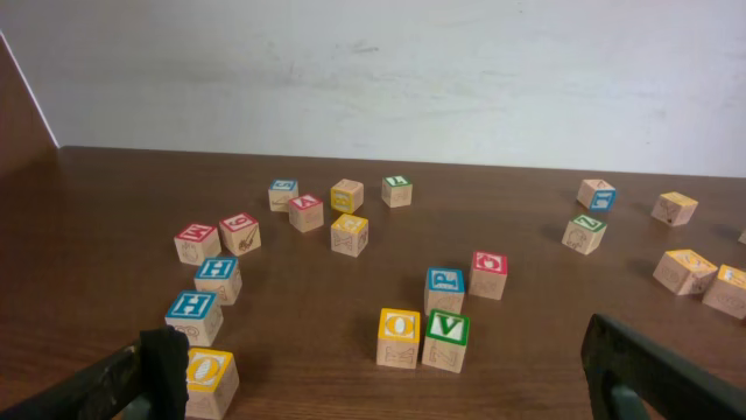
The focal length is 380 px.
How far should the end effector advance along its axis to be level with the block at column 398, row 354? Report lengths in centimetres. Tell me briefly. Approx. 13.2 centimetres.
How far above or below the gripper's pointing line is the block at column 398, row 354 in the wrist camera image? Report lengths in centimetres. Tell me briefly. That's 14.4 centimetres down, gripper frame.
Is the small cube at column 195, row 314 less than 32 centimetres from where the fingers end? (Y/N) Y.
Tell me the sideways distance I'd have to cover to line up with the block at column 398, row 354. Report lengths in centimetres. Tell me briefly. Close to 1.9 centimetres right.
